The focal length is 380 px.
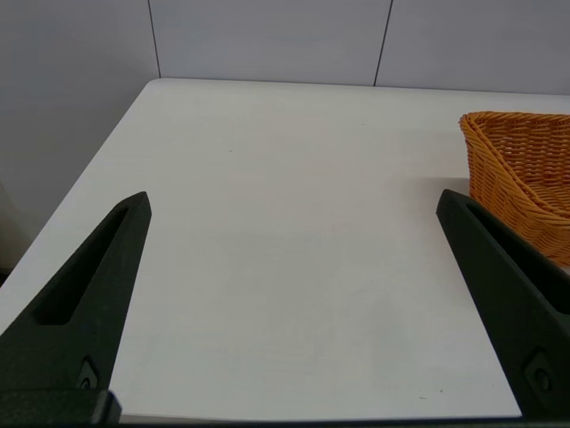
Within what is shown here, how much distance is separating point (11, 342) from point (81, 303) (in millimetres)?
13

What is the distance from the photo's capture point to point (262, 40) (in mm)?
665

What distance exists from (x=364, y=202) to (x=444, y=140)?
0.712 ft

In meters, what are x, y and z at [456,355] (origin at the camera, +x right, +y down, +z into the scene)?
(0.136, 0.112, 0.305)

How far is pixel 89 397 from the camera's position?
0.057 meters

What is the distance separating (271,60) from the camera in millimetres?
688

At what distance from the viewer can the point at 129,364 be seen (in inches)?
11.00

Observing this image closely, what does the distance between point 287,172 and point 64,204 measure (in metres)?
0.261

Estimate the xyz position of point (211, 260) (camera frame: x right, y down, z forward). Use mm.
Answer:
(-71, 45, 365)

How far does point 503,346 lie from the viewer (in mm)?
91

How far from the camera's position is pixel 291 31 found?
0.658 m

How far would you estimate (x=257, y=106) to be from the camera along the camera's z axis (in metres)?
0.630

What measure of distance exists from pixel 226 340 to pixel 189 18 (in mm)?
556

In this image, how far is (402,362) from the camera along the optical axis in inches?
11.72

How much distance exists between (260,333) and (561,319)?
0.256 m

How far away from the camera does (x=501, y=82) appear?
0.729 m

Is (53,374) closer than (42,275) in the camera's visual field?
Yes

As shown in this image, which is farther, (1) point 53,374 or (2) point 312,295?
(2) point 312,295

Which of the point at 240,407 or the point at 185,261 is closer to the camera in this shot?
the point at 240,407

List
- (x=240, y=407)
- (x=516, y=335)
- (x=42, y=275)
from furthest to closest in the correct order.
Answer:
(x=42, y=275) → (x=240, y=407) → (x=516, y=335)

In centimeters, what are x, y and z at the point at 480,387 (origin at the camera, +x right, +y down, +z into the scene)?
(14.5, 12.9, 28.6)

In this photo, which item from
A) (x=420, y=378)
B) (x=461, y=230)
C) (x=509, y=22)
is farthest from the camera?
(x=509, y=22)

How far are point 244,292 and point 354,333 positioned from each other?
9.9 cm
